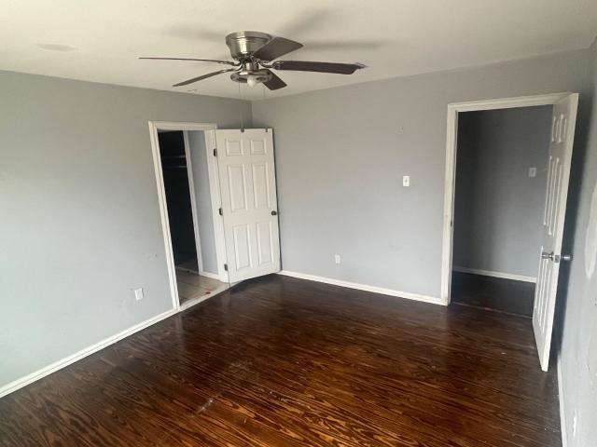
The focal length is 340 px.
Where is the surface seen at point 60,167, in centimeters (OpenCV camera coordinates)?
(-187, -44, 267)

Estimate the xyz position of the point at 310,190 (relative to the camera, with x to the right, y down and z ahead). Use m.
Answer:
(0.14, -0.41, 4.17)

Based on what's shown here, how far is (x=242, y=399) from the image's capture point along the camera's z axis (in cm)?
233

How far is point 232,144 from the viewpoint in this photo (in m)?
3.96

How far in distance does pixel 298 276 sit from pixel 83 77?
3.12 m

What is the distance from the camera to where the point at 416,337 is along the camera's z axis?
297 cm

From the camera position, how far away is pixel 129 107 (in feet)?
10.1

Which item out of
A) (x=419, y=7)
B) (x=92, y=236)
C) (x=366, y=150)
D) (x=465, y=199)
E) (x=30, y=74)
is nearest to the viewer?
(x=419, y=7)

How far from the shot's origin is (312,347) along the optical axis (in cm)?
289

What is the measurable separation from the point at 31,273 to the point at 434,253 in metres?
3.52

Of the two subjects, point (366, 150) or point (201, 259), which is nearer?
point (366, 150)

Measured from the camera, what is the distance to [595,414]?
3.88 ft

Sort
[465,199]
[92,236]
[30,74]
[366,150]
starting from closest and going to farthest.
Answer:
[30,74]
[92,236]
[366,150]
[465,199]

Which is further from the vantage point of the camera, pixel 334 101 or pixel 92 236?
pixel 334 101

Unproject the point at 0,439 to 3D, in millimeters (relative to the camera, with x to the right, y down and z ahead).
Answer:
(-1846, 1338, 2107)

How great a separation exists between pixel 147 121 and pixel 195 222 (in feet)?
5.52

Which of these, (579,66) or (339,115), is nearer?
(579,66)

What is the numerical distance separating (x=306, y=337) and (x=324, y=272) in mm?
1347

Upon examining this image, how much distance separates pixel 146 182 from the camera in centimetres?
327

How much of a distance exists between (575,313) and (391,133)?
2181 millimetres

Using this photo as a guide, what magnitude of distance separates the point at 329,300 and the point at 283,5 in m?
2.96

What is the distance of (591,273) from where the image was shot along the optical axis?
1548mm

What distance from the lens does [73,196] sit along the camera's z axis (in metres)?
2.76
